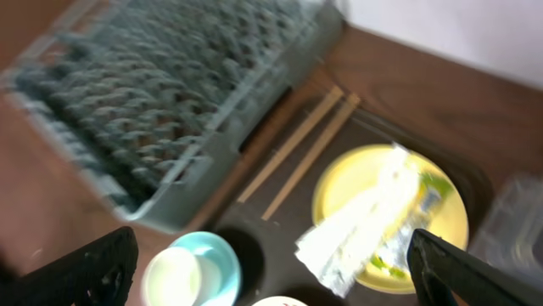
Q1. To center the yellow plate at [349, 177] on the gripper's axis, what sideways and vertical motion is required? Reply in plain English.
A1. Move 115 millimeters right and 128 millimeters down.

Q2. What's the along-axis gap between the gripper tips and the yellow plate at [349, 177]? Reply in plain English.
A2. That'd be 276 millimeters.

